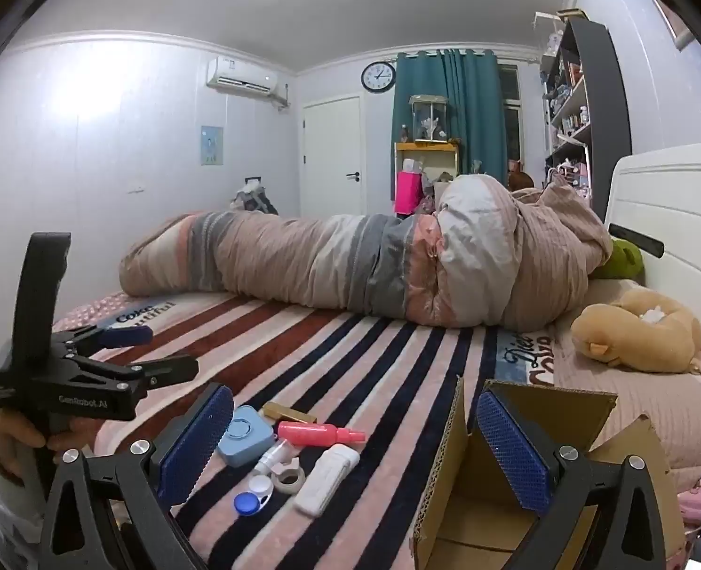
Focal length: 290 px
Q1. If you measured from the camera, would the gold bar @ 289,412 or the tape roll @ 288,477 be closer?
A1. tape roll

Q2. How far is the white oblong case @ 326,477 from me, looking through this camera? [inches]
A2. 10.7

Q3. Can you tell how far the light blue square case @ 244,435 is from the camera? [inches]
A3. 12.8

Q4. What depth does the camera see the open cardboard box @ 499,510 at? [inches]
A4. 8.4

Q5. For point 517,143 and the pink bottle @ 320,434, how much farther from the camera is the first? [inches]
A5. 78.6

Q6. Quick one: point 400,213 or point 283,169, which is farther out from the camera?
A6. point 283,169

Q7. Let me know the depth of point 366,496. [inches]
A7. 10.6

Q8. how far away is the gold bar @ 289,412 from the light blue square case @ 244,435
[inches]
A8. 3.3

